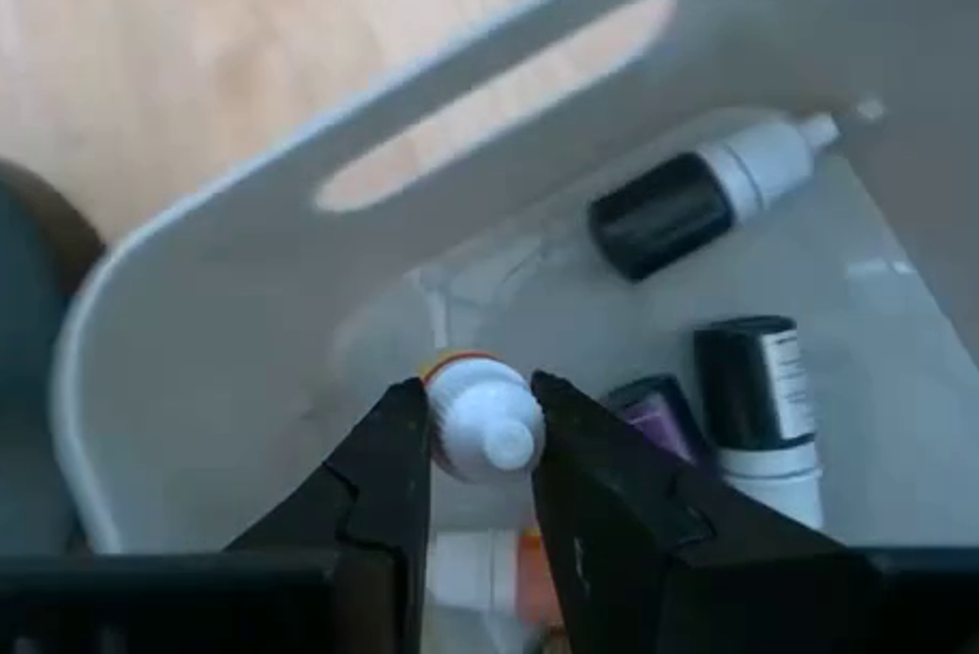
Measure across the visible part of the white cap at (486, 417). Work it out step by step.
Real size ≈ 1.8 cm
Edge pixels: (478, 356), (495, 480)
Size in the image = √((495 − 478)² + (480 − 356)²) = 125 px
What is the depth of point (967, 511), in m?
0.132
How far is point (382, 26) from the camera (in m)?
0.170
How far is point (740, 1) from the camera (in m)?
0.114
